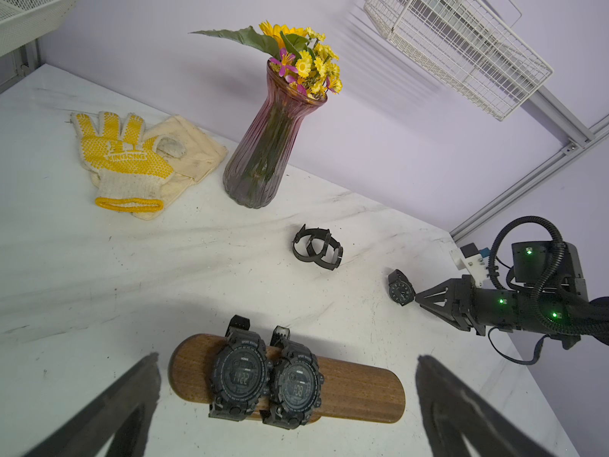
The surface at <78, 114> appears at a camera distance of 386 mm.
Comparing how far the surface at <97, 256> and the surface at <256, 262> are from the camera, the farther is the surface at <256, 262>.
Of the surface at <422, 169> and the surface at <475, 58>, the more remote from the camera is the surface at <422, 169>.
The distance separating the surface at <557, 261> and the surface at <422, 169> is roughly 405 mm.
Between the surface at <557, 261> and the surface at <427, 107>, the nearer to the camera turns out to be the surface at <557, 261>.
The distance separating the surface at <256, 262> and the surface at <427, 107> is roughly 518 mm.
